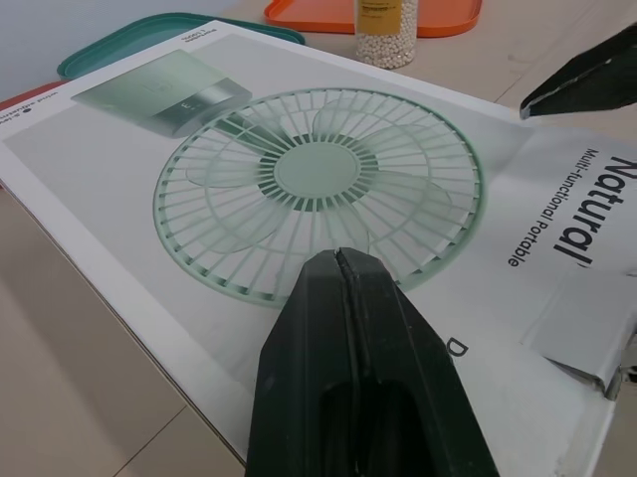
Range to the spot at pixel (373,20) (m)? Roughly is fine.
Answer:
Approximately 0.32 m.
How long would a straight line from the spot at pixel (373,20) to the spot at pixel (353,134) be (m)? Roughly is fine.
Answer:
Straight line: 0.22 m.
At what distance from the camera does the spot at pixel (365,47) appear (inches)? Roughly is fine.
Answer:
The spot at pixel (365,47) sits about 13 in away.
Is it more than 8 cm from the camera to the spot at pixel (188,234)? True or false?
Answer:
True
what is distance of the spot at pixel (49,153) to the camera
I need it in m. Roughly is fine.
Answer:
Close to 0.15 m.
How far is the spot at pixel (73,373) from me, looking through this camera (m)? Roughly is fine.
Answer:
Its depth is about 0.18 m.
